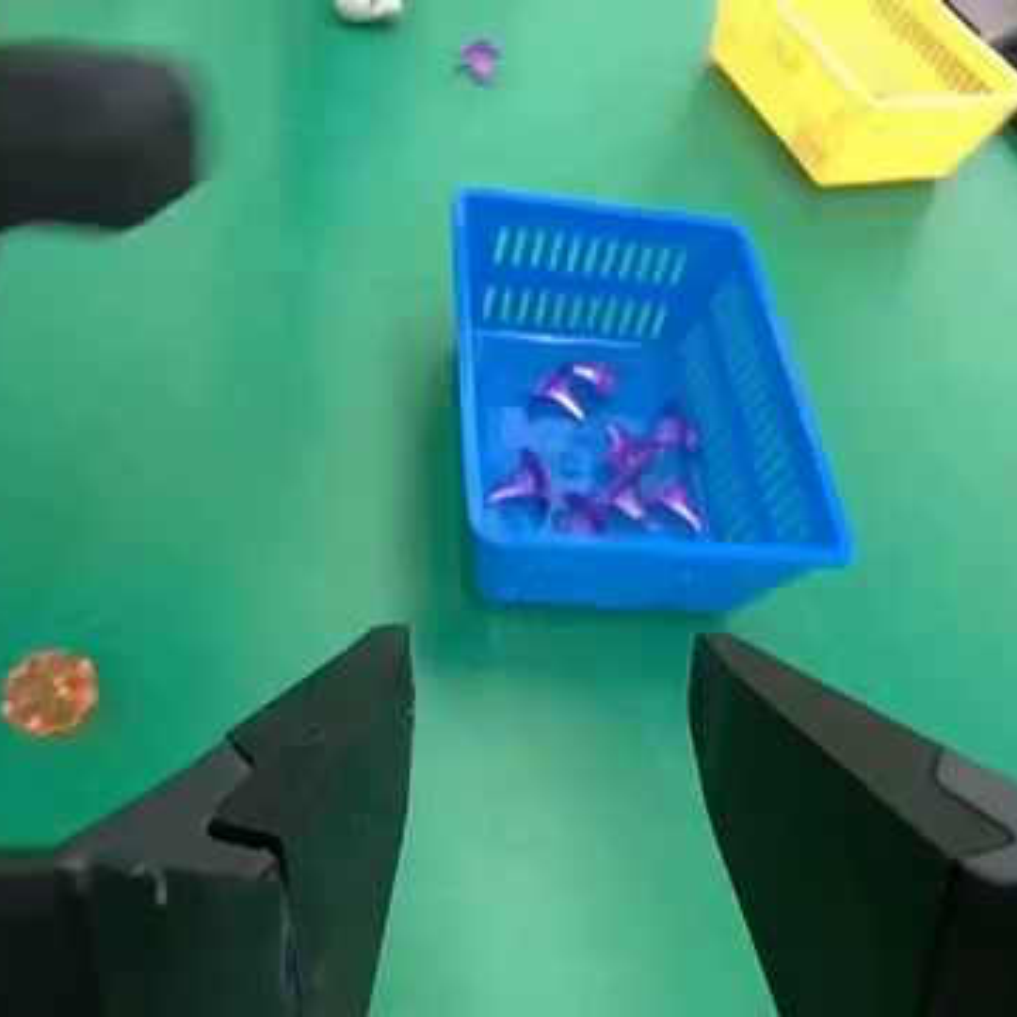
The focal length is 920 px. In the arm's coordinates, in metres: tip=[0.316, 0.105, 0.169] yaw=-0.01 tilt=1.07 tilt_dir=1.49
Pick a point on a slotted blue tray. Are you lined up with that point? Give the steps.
Slotted blue tray: pixel (789, 495)
Where the gripper would land, going straight down: (440, 979)
Gap right in the image ≈ 0.104 m
Gap up in the image ≈ 0.135 m
Image right, in the arm's axes = (cos(yaw), sin(yaw)) = (cos(-0.01), sin(-0.01)) = (1.000, -0.010)
Image up, in the arm's axes = (-sin(yaw), cos(yaw)) = (0.010, 1.000)
Move = gap right × image right + gap up × image up = 0.104 × (1.000, -0.010) + 0.135 × (0.010, 1.000) = (0.105, 0.134) m
Target = tip + move = (0.316, 0.105) + (0.105, 0.134) = (0.421, 0.239) m
Length of the move = √(0.105² + 0.134²) = 0.170 m
Lined up (within 0.02 m)? 0.170 ≥ 0.02, so no
